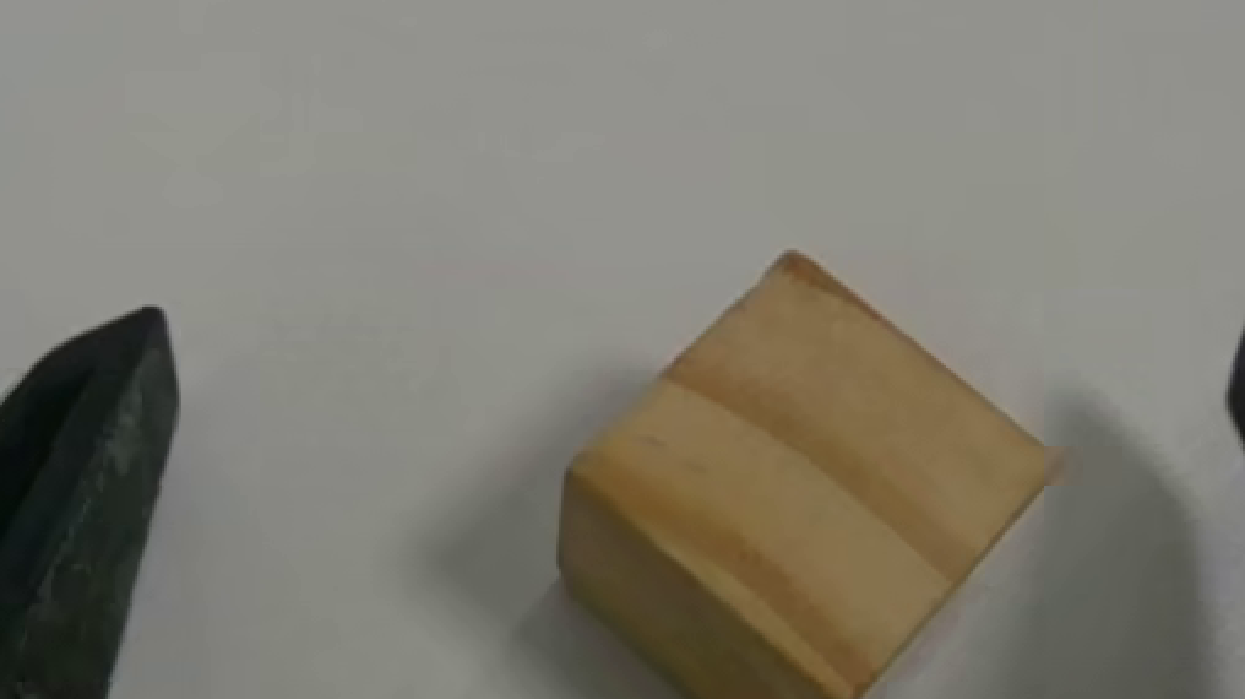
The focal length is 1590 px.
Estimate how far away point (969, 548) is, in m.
0.11
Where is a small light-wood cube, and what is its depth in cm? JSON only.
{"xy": [807, 481], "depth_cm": 11.0}
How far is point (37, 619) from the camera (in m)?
0.09
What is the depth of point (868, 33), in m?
0.16
